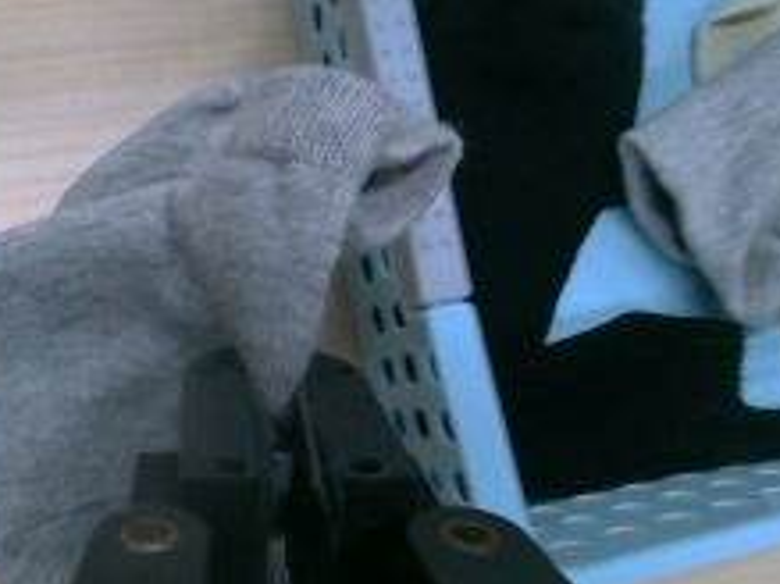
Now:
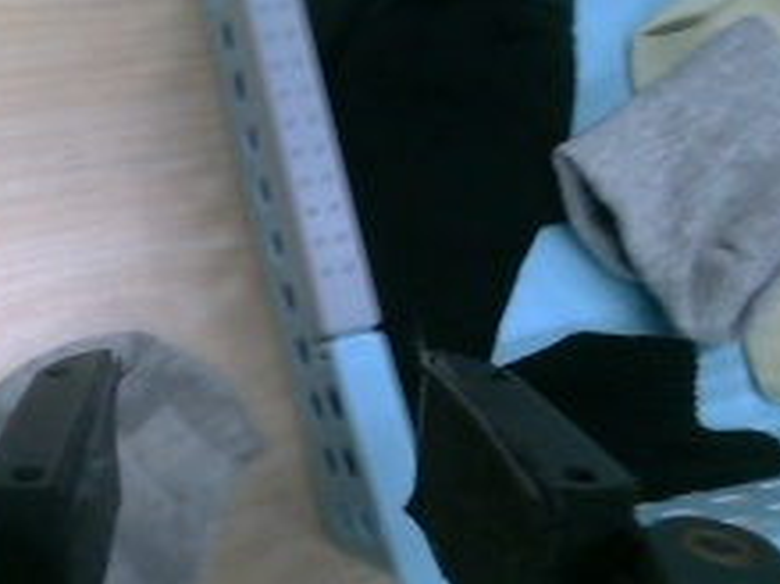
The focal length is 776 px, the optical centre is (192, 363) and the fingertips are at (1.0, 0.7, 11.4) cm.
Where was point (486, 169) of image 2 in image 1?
[553, 152]
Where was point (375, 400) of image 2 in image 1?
[466, 367]
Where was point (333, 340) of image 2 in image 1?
[428, 309]
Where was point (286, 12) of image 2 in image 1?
[397, 3]
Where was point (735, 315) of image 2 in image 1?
out of view
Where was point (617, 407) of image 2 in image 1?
[666, 384]
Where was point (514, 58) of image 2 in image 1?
[585, 46]
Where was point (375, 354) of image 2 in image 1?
[466, 324]
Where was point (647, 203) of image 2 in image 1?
[706, 190]
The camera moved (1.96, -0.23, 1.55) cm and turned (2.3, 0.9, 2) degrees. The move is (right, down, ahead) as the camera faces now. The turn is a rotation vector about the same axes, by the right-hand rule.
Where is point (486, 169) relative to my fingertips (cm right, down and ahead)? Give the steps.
Match in image 1: (553, 152)
Lens distortion: small
Corrected for the turn = (553, 152) rotated by (-2.3, -0.9, -2) degrees = (528, 174)
Shift in x = 528 − 486 = 42 px
Pixels from centre = 528 − 192 = 336 px
Depth = (focal length × move right − pixels from centre × move ahead) / shift = (776 × 1.96 − 336 × 1.55) / 42 = (1520.96 − 520.8) / 42 = 1000.16 / 42 = 23.8 cm
Right of the camera = (x − centre x) × depth / focal length = (486 − 192) × 23.8 / 776 = 9.0 cm
Down from the camera = (y − centre y) × depth / focal length = (169 − 363) × 23.8 / 776 = -6.0 cm
Offset = (right, down, depth) − fingertips = (9.0, -6.0, 23.8) − (1.0, 0.7, 11.4) = (8.0, -6.7, 12.4) cm
Between the fingers? no
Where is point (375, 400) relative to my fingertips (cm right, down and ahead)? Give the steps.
Match in image 1: (466, 367)
Lens distortion: small
Corrected for the turn = (466, 367) rotated by (-2.3, -0.9, -2) degrees = (453, 389)
Shift in x = 453 − 375 = 78 px
Pixels from centre = 453 − 192 = 261 px
Depth = (focal length × move right − pixels from centre × move ahead) / shift = (776 × 1.96 − 261 × 1.55) / 78 = (1520.96 − 404.55) / 78 = 1116.41 / 78 = 14.3 cm
Right of the camera = (x − centre x) × depth / focal length = (375 − 192) × 14.3 / 776 = 3.4 cm
Down from the camera = (y − centre y) × depth / focal length = (400 − 363) × 14.3 / 776 = 0.7 cm
Offset = (right, down, depth) − fingertips = (3.4, 0.7, 14.3) − (1.0, 0.7, 11.4) = (2.4, 0.0, 2.9) cm
Between the fingers? no
